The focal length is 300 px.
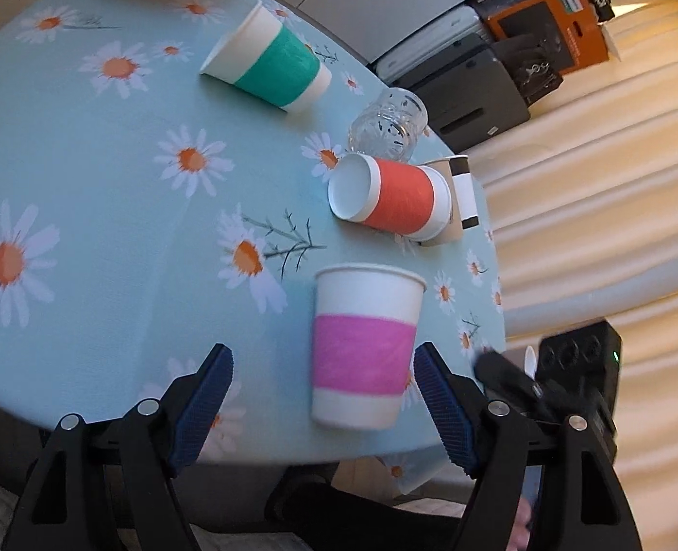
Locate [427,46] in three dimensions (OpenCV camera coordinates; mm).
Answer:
(427, -1057, 1050)

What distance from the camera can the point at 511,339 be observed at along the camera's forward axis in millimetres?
863

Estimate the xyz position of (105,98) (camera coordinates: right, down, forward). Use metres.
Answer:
(-0.152, -0.116, 0.126)

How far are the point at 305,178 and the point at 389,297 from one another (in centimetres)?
12.7

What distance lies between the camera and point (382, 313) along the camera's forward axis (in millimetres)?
162

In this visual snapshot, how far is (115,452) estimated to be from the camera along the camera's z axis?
54 millimetres

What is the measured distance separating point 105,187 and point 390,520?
1.566 feet

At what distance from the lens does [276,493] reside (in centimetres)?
51.4

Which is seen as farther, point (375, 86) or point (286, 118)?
point (375, 86)

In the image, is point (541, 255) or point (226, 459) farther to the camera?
point (541, 255)

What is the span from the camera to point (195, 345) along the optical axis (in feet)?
0.48

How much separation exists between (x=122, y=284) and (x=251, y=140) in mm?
142

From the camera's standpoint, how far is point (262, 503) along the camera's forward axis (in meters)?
0.51

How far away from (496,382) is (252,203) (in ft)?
0.60

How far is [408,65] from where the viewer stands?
3.699 feet

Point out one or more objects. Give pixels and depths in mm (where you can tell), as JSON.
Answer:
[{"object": "red-banded cup", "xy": [395, 198], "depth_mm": 220}, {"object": "round table", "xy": [80, 188], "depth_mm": 113}, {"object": "clear glass jar", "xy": [388, 123]}, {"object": "pink band", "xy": [364, 347]}, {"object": "green-banded cup", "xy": [271, 64], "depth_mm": 172}]

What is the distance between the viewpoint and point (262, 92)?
0.20 meters

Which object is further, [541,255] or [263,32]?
[541,255]
